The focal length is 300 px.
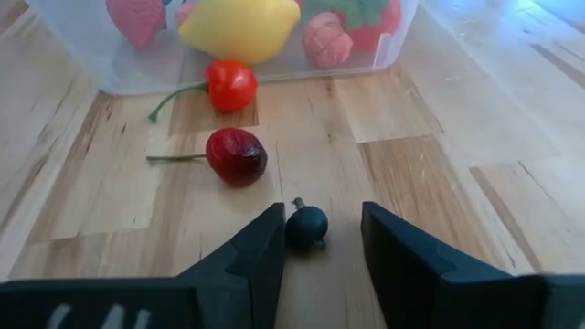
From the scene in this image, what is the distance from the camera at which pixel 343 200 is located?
123 mm

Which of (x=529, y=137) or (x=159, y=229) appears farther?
(x=529, y=137)

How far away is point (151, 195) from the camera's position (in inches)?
5.14

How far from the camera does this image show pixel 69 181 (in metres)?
0.136

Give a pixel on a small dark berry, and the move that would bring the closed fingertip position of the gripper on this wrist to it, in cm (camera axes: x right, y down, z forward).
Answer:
(306,227), offset (-0.7, 0.3, -0.5)

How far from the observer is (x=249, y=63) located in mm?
163

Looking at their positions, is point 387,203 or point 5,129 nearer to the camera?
point 387,203

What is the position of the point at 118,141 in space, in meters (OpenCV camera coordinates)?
(-0.091, -0.013, 0.151)

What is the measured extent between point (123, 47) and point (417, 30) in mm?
186

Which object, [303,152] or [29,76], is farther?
[29,76]

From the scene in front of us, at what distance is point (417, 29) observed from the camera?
0.209 metres

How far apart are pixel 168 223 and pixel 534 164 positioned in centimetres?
16.3

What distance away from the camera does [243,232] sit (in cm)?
8.1

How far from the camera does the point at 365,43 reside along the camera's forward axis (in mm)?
164

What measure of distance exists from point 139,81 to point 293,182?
109 mm

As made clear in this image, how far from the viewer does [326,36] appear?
158mm

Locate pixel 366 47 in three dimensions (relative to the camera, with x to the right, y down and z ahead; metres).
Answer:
(0.039, -0.067, 0.166)

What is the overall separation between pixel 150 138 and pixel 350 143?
101mm
